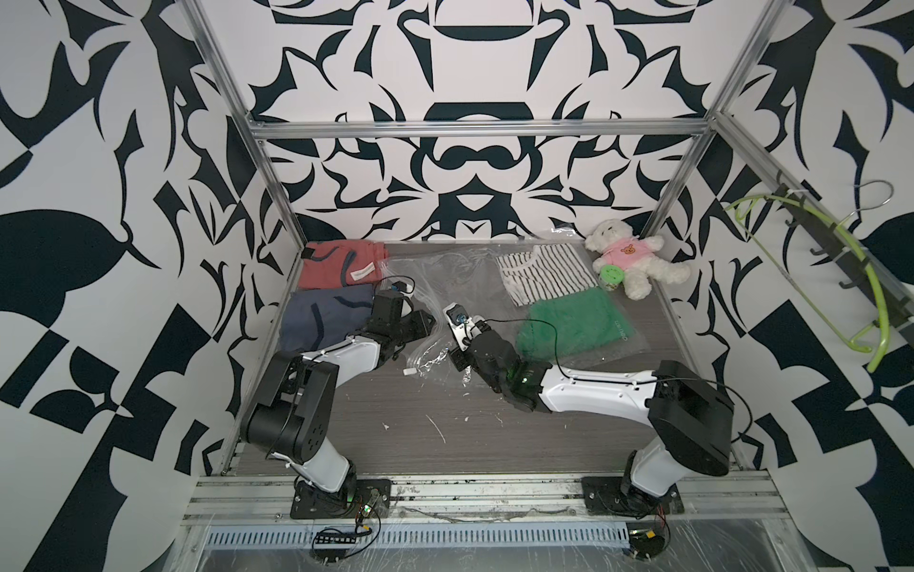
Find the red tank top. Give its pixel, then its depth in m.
(331, 264), 1.130 m
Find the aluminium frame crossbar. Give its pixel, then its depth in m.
(691, 125), 0.936 m
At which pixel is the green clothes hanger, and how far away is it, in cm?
(855, 341), 56.6 cm
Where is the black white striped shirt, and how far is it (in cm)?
(543, 272), 112.8 cm
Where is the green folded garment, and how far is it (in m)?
(589, 321), 1.007 m
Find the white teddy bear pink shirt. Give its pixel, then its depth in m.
(618, 245), 1.117 m
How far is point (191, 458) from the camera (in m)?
0.76
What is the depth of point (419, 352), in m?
0.80
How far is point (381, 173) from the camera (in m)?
1.06
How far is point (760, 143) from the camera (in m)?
0.80
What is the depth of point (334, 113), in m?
0.92
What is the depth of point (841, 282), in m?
0.58
